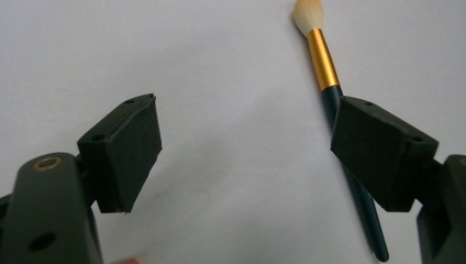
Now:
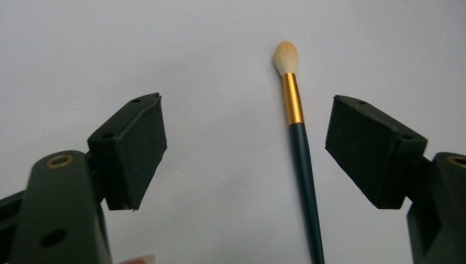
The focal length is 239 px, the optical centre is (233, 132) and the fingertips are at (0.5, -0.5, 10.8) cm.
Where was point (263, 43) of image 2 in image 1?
[277, 0]
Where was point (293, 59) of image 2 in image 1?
[318, 13]
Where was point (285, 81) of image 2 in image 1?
[310, 40]
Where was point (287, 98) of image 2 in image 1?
[315, 59]
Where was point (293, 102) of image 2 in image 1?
[324, 63]
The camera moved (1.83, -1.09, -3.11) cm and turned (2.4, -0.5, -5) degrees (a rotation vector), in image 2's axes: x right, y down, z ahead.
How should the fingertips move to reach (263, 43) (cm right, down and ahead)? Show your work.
Match in image 1: (277, 0)
Lens distortion: small
Without the rotation = (277, 0) rotated by (-2.4, 0.5, 5) degrees = (289, 17)
Disparity in x = 289 - 263 = 26 px
Pixels from centre = 289 - 233 = 56 px
Depth = (focal length * move right - pixels from centre * move ahead) / disparity = (239 * 1.83 - 56 * (-3.11)) / 26 = (437.37 - (-174.16)) / 26 = 611.53 / 26 = 23.5 cm
Right of the camera = (x - centre x) * depth / focal length = (263 - 233) * 23.5 / 239 = 2.9 cm
Down from the camera = (y - centre y) * depth / focal length = (43 - 132) * 23.5 / 239 = -8.8 cm
Offset = (right, down, depth) - fingertips = (2.9, -8.8, 23.5) - (0.5, -0.5, 10.8) = (2.4, -8.3, 12.7) cm
Between the fingers? no
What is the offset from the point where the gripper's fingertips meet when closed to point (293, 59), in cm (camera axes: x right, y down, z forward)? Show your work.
Match in image 1: (318, 13)
Lens distortion: small
Without the rotation = (318, 13) rotated by (-2.4, 0.5, 5) degrees = (328, 33)
Disparity in x = 328 - 293 = 35 px
Pixels from centre = 328 - 233 = 95 px
Depth = (focal length * move right - pixels from centre * move ahead) / disparity = (239 * 1.83 - 95 * (-3.11)) / 35 = (437.37 - (-295.45)) / 35 = 732.82 / 35 = 20.9 cm
Right of the camera = (x - centre x) * depth / focal length = (293 - 233) * 20.9 / 239 = 5.2 cm
Down from the camera = (y - centre y) * depth / focal length = (59 - 132) * 20.9 / 239 = -6.4 cm
Offset = (right, down, depth) - fingertips = (5.2, -6.4, 20.9) - (0.5, -0.5, 10.8) = (4.7, -5.9, 10.1) cm
Between the fingers? no
